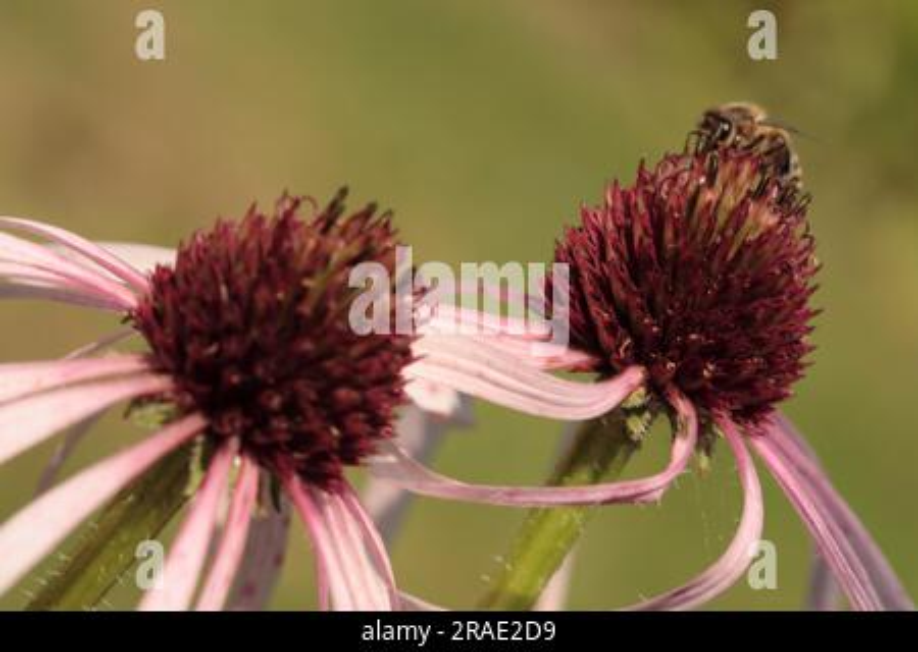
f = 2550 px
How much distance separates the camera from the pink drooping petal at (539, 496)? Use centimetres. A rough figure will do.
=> about 21 cm
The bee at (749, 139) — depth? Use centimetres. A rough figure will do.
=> about 28 cm
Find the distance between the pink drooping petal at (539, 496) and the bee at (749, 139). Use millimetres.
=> about 84 mm
